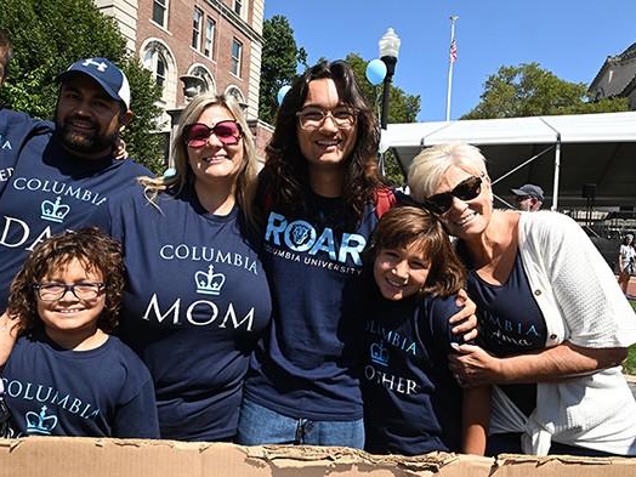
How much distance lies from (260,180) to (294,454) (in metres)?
1.35

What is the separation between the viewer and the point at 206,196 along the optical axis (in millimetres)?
1990

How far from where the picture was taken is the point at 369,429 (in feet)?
6.44

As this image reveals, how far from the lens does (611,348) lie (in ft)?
5.63

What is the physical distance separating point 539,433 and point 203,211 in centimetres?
155

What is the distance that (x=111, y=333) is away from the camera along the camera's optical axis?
5.97 ft

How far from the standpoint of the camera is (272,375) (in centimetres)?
188

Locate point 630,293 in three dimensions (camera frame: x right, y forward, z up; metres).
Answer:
(10.79, 17.16, -1.89)

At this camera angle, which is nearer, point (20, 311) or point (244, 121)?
point (20, 311)

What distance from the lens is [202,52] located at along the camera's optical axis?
87.1 ft

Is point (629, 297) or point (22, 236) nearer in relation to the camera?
point (22, 236)

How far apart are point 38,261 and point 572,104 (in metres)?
47.9

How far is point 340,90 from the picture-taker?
195cm

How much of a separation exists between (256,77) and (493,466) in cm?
3329

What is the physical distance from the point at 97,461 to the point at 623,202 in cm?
3336

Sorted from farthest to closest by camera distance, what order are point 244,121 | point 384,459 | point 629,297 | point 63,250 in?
point 629,297
point 244,121
point 63,250
point 384,459

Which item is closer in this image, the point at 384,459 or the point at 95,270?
the point at 384,459

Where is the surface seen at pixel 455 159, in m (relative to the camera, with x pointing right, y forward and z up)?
(0.55, 1.95, 0.32)

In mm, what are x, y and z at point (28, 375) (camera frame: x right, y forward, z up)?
(-1036, 1603, -491)

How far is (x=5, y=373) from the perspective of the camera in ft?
5.24

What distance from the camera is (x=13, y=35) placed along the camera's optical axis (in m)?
11.6

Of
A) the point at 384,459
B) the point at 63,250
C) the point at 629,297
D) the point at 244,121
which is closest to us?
the point at 384,459

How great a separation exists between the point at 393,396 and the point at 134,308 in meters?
1.06
